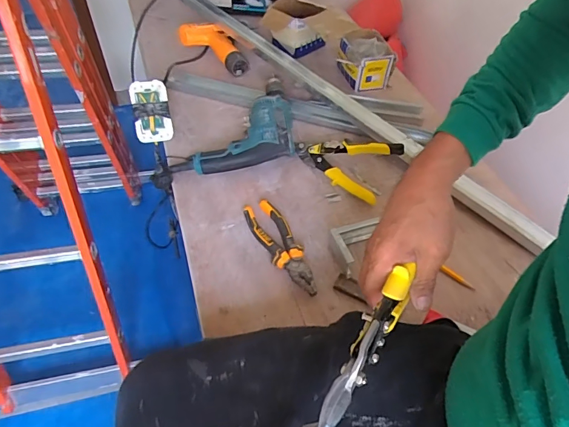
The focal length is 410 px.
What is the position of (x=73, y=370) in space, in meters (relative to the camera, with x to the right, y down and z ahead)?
(-0.576, 0.429, 1.153)

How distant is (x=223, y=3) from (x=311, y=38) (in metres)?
0.300

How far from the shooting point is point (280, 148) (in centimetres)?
73.4

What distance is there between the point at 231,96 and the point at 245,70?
0.097 m

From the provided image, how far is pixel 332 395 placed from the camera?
0.336m

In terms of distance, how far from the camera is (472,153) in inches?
15.86

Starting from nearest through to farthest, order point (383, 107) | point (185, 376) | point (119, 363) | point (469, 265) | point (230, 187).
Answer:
point (185, 376) → point (469, 265) → point (230, 187) → point (383, 107) → point (119, 363)

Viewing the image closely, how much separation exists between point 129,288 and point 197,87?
0.703 m

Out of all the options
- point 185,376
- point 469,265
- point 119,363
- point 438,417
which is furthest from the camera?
point 119,363

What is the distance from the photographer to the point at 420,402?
367 mm

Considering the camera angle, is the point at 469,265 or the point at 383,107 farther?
the point at 383,107

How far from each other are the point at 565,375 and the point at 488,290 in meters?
0.410

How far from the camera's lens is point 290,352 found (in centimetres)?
42.3

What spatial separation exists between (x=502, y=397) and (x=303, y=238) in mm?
428

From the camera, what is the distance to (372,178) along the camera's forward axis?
0.765 m

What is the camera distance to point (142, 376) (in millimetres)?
428

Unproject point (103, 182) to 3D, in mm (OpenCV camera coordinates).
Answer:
(-619, -107, 1441)

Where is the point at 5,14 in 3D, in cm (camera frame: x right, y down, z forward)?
(-44.7, -32.0, 68.4)

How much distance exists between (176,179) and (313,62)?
19.49 inches

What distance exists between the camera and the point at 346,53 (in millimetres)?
938

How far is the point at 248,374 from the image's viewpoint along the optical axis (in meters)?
0.410

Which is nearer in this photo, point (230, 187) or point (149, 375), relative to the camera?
point (149, 375)

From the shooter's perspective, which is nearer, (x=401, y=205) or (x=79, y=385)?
(x=401, y=205)
